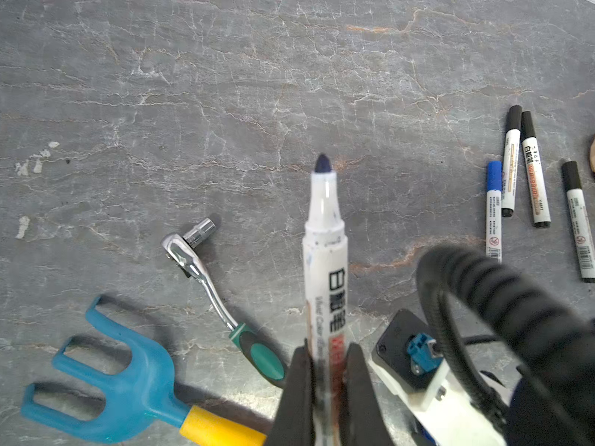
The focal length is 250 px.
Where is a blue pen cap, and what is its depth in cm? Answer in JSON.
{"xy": [494, 166], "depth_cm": 28.6}
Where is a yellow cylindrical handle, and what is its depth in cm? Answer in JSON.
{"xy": [206, 428], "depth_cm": 18.0}
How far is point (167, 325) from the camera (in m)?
0.206
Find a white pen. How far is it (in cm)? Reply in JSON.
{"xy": [325, 264], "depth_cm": 6.9}
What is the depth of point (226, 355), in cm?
20.9
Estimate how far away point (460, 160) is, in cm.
29.2
